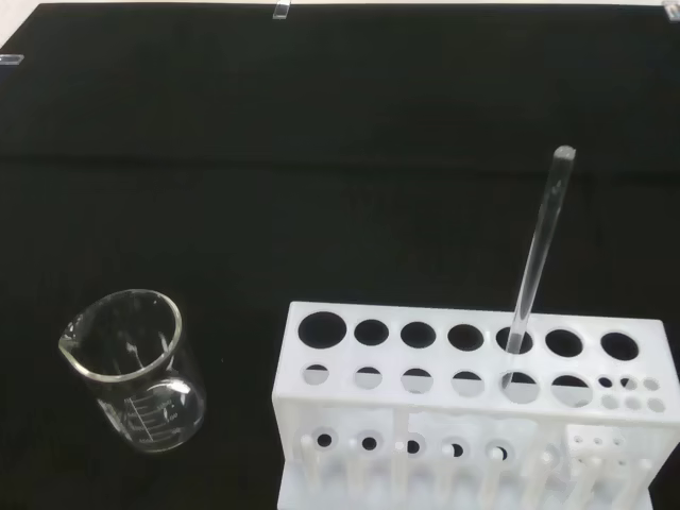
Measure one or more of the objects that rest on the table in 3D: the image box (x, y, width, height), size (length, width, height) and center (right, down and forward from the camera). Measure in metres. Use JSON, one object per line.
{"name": "clear glass beaker", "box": [58, 290, 147, 163], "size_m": [0.069, 0.066, 0.097], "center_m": [-0.129, 0.079, 0.430]}

